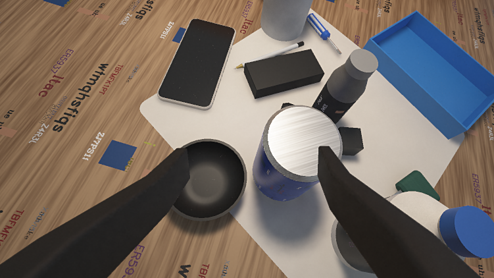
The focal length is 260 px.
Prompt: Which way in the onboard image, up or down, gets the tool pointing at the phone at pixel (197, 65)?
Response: Up.

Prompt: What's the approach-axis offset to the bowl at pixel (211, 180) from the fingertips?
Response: 153 millimetres.

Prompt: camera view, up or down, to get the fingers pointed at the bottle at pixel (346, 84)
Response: Up.

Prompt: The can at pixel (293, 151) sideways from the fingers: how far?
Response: Right 28 millimetres.

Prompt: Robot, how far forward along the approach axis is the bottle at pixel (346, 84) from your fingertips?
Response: 155 millimetres.

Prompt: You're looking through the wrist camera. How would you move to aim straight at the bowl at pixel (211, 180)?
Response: Left 61 millimetres / down 94 millimetres.

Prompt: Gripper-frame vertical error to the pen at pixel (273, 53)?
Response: Up 48 millimetres.

